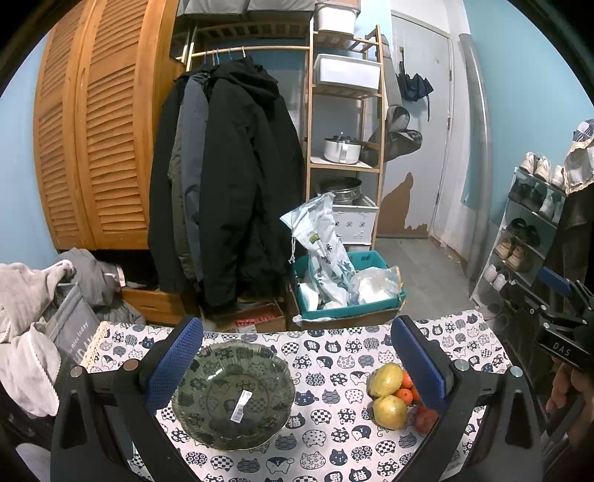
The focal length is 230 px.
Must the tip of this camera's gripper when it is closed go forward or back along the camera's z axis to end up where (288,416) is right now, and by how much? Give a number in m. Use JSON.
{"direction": "forward", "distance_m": 0.208}

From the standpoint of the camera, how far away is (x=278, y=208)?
26.30 inches

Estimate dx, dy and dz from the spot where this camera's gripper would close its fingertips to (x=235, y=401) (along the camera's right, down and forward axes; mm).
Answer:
(-120, 270, 244)

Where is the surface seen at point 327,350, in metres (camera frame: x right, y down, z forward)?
(0.073, 0.228, 0.482)

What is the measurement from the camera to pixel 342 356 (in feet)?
1.55

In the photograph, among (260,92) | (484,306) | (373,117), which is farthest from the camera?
(484,306)

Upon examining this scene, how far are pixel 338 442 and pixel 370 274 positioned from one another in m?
0.51

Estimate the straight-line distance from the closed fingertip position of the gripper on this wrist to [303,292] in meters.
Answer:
0.62

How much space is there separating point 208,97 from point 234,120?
0.431 ft

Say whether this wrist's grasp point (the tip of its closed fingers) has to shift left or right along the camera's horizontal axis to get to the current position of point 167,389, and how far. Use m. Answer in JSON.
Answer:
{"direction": "left", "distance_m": 0.051}

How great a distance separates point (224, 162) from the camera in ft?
1.78

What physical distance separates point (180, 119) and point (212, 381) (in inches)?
27.06

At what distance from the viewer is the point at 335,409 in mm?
355

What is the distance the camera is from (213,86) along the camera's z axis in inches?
19.91

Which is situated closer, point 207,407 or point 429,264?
point 207,407

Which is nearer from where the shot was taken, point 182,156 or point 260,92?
point 182,156

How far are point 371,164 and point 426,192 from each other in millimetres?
1124

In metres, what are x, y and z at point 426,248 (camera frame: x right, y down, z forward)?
(1.118, -0.011, 1.713)

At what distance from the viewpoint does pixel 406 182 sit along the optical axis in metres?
1.62

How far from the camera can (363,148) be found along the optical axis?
3.065 ft

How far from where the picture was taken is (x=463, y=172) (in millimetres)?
1392

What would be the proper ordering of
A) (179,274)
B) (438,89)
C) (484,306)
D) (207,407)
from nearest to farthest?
(207,407)
(179,274)
(484,306)
(438,89)

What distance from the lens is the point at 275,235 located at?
0.69 metres

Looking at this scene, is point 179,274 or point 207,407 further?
point 179,274

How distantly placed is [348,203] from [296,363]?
0.71 m

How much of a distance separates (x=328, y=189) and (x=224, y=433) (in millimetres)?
919

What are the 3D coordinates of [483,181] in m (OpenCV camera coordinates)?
(1.306, -0.476, 1.130)
